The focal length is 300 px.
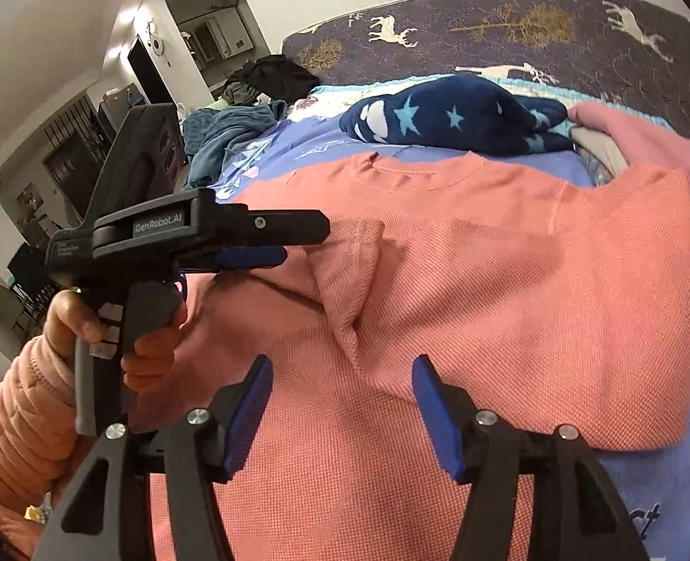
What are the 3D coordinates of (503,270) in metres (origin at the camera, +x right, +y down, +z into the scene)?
(0.093, -0.006, 0.156)

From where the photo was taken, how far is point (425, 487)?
99mm

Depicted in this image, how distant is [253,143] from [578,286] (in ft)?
3.19

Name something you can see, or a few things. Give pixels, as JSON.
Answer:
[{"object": "dark deer-print blanket", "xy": [509, 31]}]

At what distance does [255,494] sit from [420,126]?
15.38 inches

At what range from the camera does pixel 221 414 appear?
0.248ft

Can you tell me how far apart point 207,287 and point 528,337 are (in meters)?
0.24

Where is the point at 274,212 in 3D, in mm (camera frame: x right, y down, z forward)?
(-33, -32, 134)

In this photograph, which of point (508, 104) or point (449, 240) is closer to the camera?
point (449, 240)

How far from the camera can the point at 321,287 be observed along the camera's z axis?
0.601 ft

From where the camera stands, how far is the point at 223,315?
0.697ft

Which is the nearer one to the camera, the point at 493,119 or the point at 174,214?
the point at 174,214

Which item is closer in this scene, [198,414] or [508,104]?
[198,414]

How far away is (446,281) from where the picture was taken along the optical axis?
15.7cm

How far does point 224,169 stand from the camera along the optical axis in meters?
0.86

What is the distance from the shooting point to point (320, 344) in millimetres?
170

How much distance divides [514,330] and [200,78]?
332.9cm

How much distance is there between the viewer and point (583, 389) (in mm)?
91
